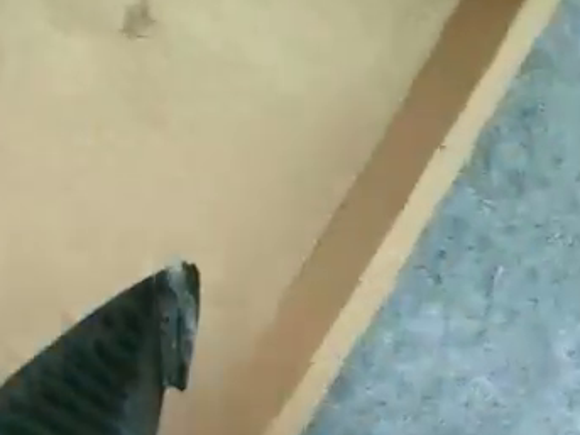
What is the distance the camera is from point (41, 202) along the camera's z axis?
0.19 meters

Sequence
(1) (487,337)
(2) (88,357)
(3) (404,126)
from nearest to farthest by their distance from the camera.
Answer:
(2) (88,357) < (3) (404,126) < (1) (487,337)

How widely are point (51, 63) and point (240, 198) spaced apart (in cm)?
5.8

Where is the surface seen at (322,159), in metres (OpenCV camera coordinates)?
(0.008, -0.014, 0.189)

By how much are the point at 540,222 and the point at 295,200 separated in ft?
0.20

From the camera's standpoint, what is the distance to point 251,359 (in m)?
0.20

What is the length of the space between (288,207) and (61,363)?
0.10 m

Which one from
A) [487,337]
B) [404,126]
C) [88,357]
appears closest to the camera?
[88,357]

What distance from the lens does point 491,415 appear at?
0.20 meters

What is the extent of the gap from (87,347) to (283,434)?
5.6 centimetres

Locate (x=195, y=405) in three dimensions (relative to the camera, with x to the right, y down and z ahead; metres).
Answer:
(-0.024, 0.048, 0.200)

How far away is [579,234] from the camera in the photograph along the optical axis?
19.3 centimetres

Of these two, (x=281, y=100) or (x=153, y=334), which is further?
(x=281, y=100)

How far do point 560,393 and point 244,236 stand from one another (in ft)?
0.29

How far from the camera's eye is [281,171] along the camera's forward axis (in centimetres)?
19.0

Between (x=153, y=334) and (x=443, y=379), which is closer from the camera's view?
(x=153, y=334)

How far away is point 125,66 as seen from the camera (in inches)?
7.30

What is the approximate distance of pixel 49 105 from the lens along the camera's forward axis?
0.614ft

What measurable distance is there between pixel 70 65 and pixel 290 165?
60 millimetres

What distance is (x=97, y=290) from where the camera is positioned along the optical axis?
195 mm

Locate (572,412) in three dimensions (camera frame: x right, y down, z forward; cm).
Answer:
(7.1, 4.9, 20.1)

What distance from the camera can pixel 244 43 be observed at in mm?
184
